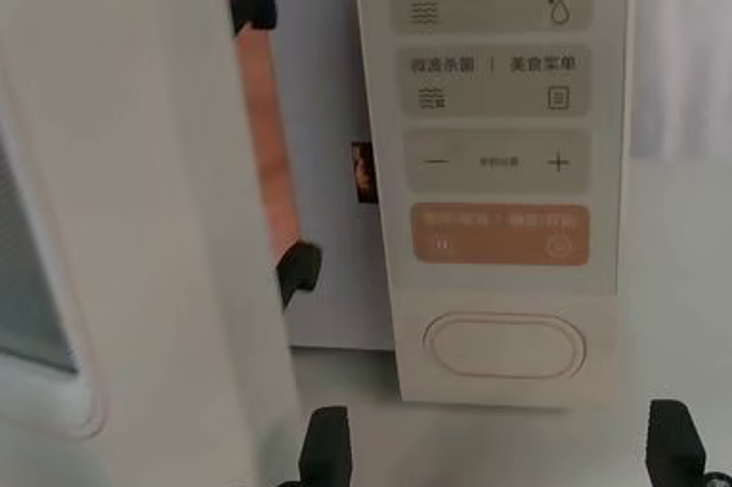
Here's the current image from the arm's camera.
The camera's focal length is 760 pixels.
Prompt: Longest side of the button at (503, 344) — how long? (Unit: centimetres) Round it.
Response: Approximately 6 centimetres

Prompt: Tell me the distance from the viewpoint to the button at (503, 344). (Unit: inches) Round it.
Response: Approximately 10 inches

